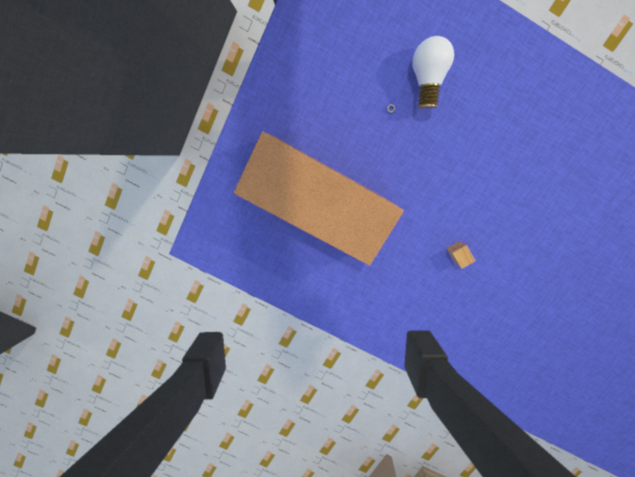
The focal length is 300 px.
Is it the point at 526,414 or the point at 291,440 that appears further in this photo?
the point at 291,440

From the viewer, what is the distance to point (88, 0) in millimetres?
514

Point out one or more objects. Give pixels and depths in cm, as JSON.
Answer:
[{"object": "bulb", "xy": [431, 68], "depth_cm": 35.6}, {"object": "box", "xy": [317, 198], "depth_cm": 36.1}, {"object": "block", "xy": [460, 254], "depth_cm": 43.3}]

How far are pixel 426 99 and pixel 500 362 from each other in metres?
0.44

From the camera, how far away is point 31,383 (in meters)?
1.43

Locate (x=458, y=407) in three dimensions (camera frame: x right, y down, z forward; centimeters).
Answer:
(3.5, 4.2, 7.5)

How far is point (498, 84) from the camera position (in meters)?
0.40

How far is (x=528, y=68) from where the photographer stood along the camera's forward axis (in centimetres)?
39.0

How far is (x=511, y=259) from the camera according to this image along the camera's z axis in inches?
18.02

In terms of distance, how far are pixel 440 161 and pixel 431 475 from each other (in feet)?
5.46

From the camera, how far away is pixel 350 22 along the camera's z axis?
38.1 cm

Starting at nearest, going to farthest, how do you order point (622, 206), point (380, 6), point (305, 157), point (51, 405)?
1. point (305, 157)
2. point (380, 6)
3. point (622, 206)
4. point (51, 405)

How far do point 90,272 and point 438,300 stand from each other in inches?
55.15

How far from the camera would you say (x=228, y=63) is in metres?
1.04

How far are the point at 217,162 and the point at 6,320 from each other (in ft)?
5.14

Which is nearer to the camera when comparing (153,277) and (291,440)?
(153,277)

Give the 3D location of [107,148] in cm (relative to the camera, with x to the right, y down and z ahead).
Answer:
(-52.7, -22.6, 74.3)

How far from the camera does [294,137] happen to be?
1.376 ft
